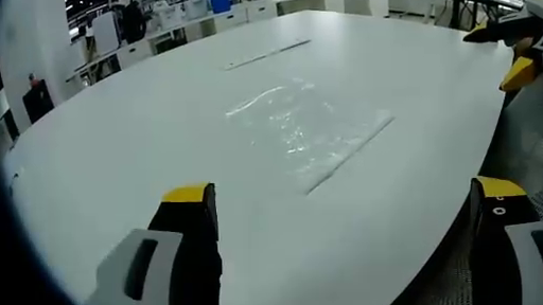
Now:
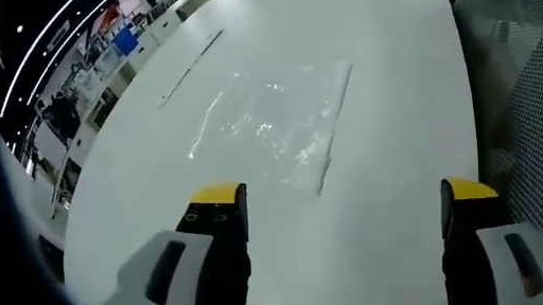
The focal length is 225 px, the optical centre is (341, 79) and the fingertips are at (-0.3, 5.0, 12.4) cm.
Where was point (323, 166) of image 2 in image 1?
[323, 176]
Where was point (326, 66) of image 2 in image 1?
[371, 109]
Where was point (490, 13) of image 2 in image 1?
[536, 129]
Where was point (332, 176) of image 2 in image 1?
[327, 188]
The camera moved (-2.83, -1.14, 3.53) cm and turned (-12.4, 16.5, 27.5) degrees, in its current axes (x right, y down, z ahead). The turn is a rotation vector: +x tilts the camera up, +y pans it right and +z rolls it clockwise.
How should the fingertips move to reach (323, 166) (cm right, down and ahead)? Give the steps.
Same point in image 1: (323, 176)
Lens distortion: too large to triangulate
Depth: about 20.4 cm
Right of the camera: about -1.7 cm
Down from the camera: about 8.4 cm
From the fingertips = (right, down, depth) - fingertips = (-1.7, 8.4, 20.4) - (-0.3, 5.0, 12.4) = (-1.4, 3.4, 8.0) cm
Would the fingertips close on that exact spot? no
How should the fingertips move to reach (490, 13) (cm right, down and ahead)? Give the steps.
Same point in image 1: (536, 129)
Lens distortion: too large to triangulate
Depth: about 23.5 cm
Right of the camera: about 19.4 cm
Down from the camera: about -8.6 cm
From the fingertips = (right, down, depth) - fingertips = (19.4, -8.6, 23.5) - (-0.3, 5.0, 12.4) = (19.7, -13.6, 11.1) cm
Would the fingertips close on that exact spot? no
